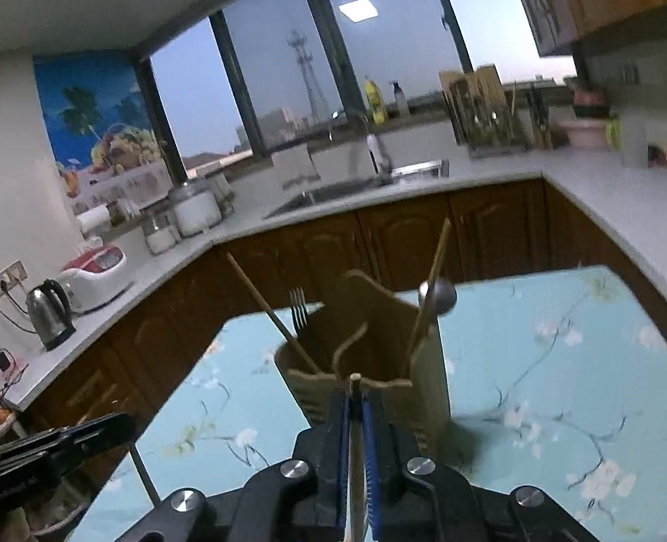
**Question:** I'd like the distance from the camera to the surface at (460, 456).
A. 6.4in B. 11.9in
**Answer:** B

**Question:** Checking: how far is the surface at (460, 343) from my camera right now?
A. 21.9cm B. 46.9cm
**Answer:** B

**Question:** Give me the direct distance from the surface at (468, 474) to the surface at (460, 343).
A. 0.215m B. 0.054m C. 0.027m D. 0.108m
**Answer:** A

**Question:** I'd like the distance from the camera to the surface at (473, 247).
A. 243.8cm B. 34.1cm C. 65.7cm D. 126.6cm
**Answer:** D

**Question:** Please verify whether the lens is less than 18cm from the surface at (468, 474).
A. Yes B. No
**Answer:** B

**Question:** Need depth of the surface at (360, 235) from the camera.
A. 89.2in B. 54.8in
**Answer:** B

